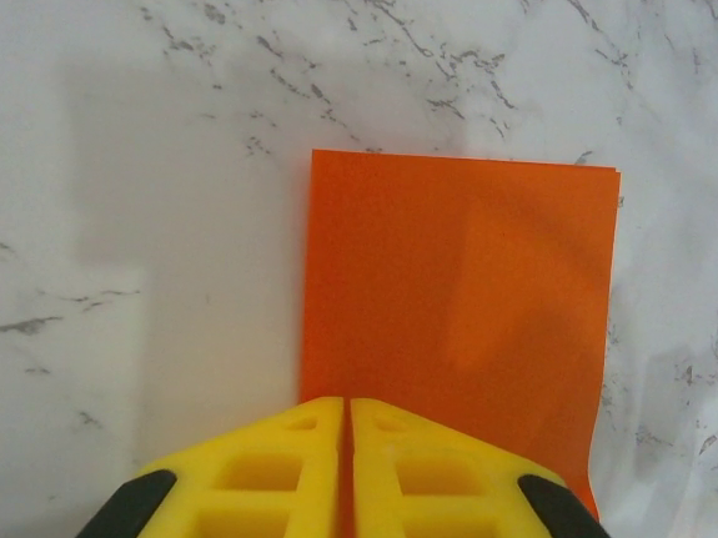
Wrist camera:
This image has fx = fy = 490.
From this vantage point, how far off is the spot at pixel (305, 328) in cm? 8.7 cm
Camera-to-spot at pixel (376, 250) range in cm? 9.3 cm
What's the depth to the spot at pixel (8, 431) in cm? 6.3 cm
